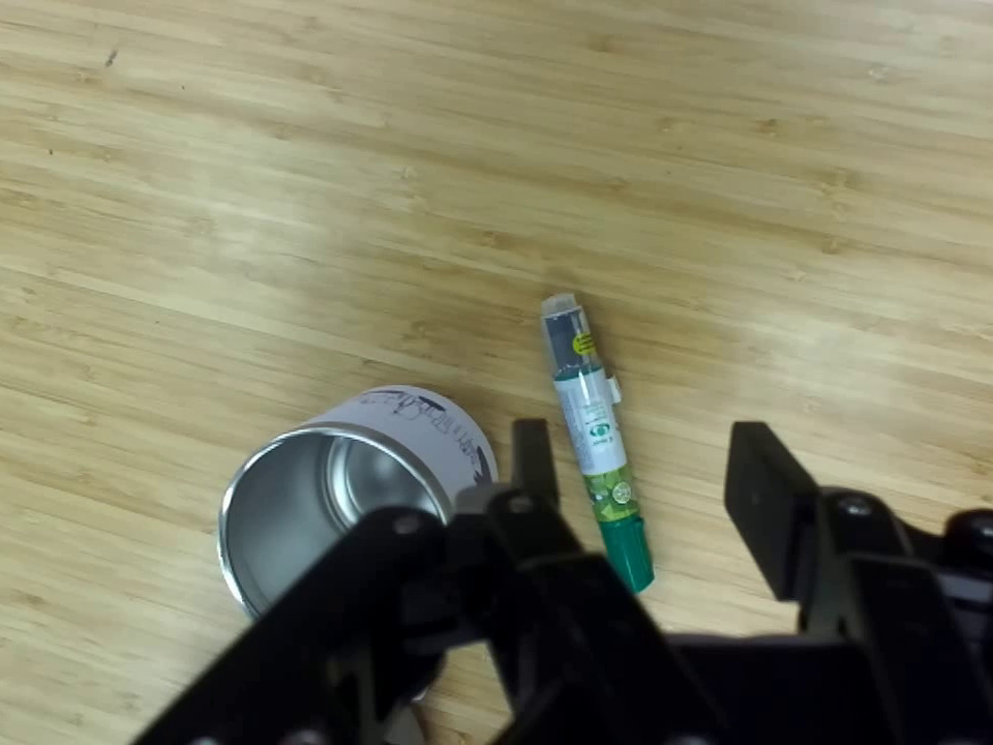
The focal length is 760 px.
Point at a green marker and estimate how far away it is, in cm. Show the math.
Location: (588, 389)
Endpoints: (558, 295), (646, 585)
Size in the image = sqrt((646 - 558)^2 + (585 - 295)^2) = 303 px
True size: about 12.8 cm
Distance from the camera = focal length * true size / size in the image = 760 * 12.8 / 303 = 32.1 cm
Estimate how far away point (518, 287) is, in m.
0.33
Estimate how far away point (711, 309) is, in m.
0.31
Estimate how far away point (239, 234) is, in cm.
34.5
